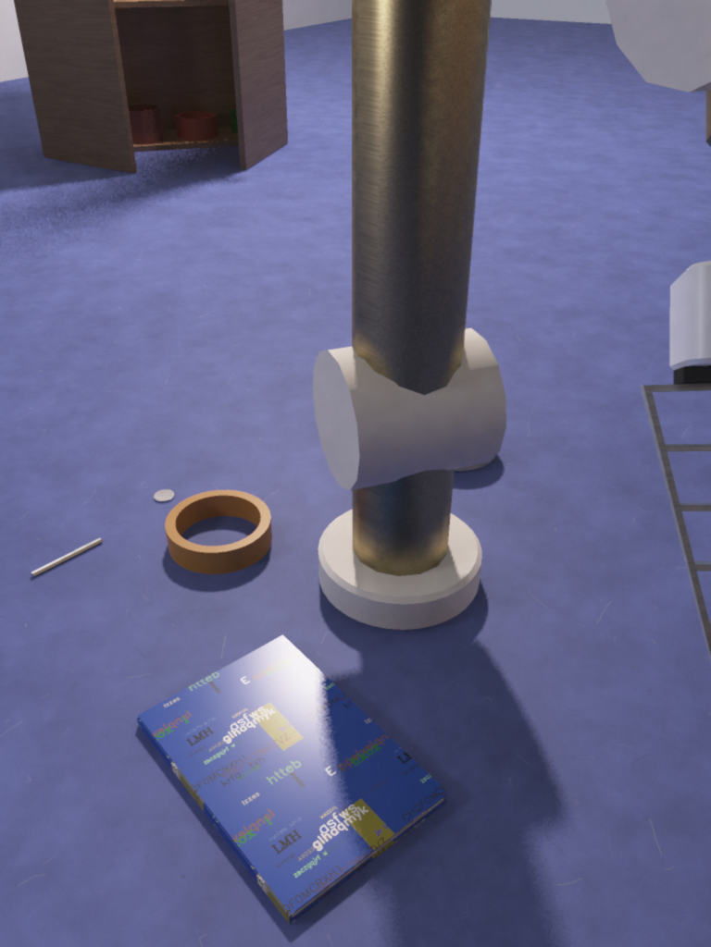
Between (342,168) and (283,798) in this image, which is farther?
(342,168)

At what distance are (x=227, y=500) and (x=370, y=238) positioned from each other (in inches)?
13.18

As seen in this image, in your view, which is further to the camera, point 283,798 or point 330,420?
point 330,420

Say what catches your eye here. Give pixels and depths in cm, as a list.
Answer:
- book [291, 772]: 55.0 cm

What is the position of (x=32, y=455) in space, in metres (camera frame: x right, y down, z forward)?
(-0.340, -0.019, 0.887)

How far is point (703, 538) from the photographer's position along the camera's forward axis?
77.2cm

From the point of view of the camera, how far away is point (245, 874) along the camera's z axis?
19.75 inches

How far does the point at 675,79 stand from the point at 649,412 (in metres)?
0.115

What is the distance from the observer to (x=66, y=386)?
1.017 metres

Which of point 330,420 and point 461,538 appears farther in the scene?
point 461,538

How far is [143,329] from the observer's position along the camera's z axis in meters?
1.155

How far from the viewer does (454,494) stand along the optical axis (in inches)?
32.69

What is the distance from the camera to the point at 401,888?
49.5 cm

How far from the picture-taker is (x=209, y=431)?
929 mm

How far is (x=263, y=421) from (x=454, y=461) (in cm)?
37.8

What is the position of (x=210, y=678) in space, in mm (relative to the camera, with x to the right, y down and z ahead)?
(-106, 150, 617)

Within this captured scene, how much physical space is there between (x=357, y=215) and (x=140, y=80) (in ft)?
5.985

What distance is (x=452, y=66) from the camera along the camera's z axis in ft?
1.551
